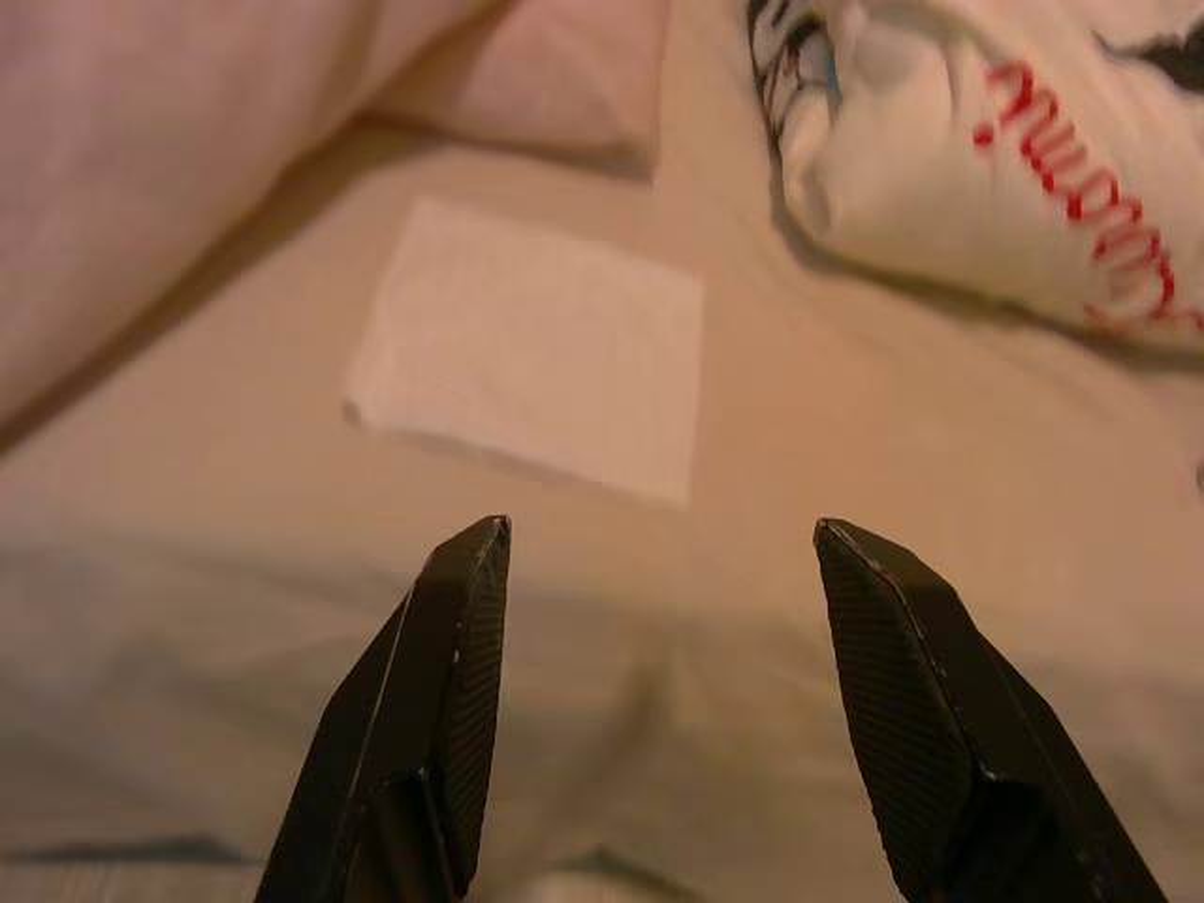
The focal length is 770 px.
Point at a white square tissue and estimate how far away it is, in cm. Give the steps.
Position in the image: (537, 347)
Endpoints: (375, 307), (696, 387)
Size in the image = sqrt((696 - 375)^2 + (387 - 307)^2) = 331 px
Actual size: about 10.3 cm
Distance from the camera = focal length * actual size / size in the image = 770 * 10.3 / 331 = 24.0 cm
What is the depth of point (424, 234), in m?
0.251
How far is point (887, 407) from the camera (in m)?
0.271
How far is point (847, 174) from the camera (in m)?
0.284
